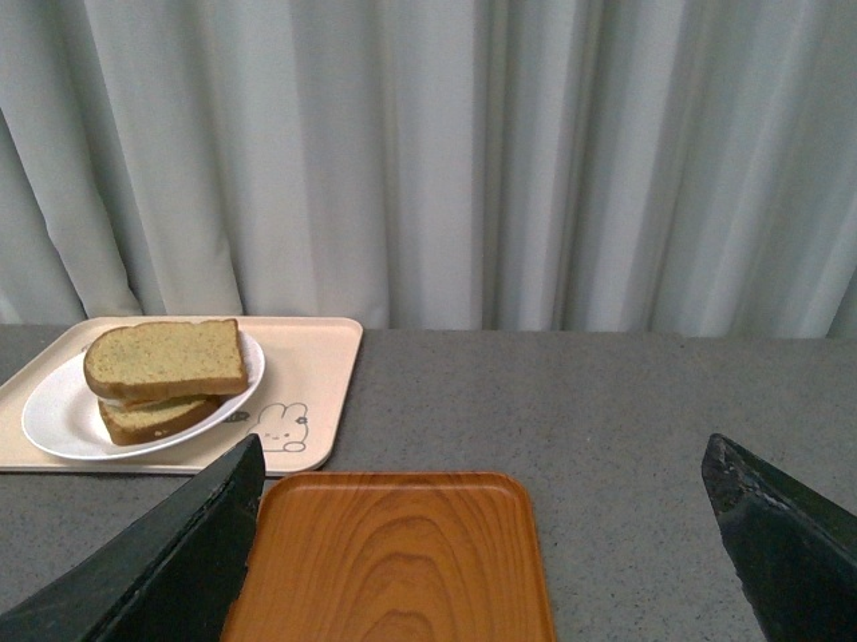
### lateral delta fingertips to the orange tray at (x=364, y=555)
5.7 centimeters to the left, approximately.

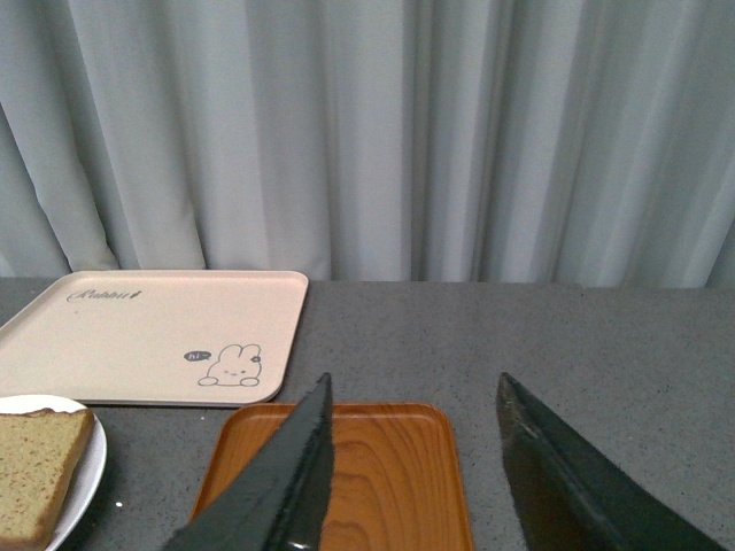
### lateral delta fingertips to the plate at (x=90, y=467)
24.0 centimeters to the left, approximately.

